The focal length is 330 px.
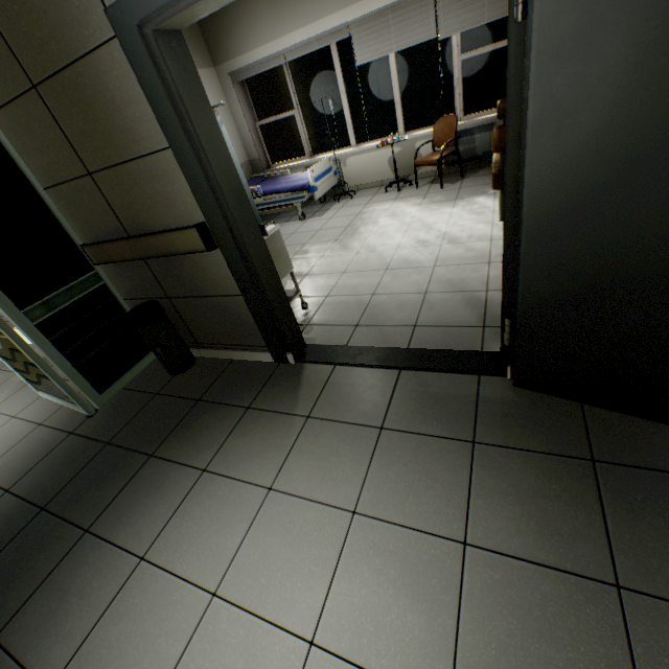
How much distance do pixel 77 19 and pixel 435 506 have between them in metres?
2.90

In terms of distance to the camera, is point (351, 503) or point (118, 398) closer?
point (351, 503)

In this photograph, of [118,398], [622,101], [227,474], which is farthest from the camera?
[118,398]

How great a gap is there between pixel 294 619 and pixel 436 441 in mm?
1017

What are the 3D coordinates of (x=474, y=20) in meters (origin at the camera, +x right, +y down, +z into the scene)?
(1.93, -4.34, 4.62)

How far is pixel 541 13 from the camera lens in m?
1.00

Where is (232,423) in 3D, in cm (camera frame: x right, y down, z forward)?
(-71, 62, 232)

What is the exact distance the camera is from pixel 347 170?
6543mm

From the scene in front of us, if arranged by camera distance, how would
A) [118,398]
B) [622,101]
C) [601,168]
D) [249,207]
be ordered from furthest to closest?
[118,398] → [249,207] → [601,168] → [622,101]

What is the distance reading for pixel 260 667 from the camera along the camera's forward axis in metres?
1.25

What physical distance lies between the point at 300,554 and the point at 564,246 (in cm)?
174

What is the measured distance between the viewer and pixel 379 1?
192 inches

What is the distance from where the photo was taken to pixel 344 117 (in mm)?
6145

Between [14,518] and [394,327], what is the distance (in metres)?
2.89

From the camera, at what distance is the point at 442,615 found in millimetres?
1230

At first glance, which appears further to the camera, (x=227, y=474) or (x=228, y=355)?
(x=228, y=355)

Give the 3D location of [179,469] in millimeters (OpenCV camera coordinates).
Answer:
(-983, 857, 2117)

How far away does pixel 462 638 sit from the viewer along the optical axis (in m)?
1.17

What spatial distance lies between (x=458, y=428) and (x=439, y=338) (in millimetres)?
806

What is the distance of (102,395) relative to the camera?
9.57 ft

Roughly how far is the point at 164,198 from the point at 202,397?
146cm

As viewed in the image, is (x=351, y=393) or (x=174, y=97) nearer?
(x=174, y=97)

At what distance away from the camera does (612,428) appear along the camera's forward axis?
5.29ft
